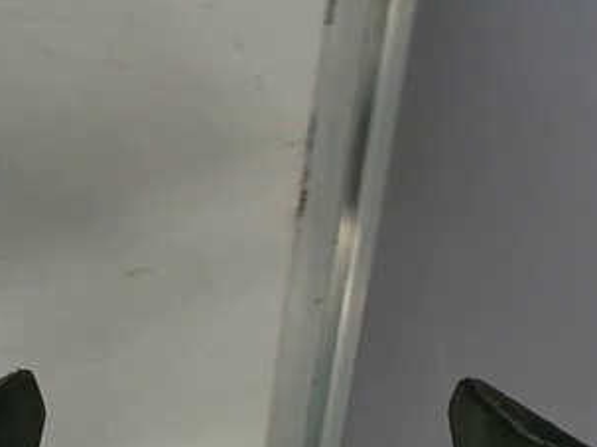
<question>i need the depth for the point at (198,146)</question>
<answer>Somewhere near 18.9 centimetres.</answer>
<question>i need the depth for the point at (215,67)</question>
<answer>Somewhere near 18.5 centimetres.</answer>
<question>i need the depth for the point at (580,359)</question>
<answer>Somewhere near 23.3 centimetres.</answer>
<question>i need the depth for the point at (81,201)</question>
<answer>Somewhere near 17.4 centimetres.</answer>
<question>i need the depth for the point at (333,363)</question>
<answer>Somewhere near 26.1 centimetres.</answer>
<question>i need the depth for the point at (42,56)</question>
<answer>Somewhere near 16.0 centimetres.</answer>
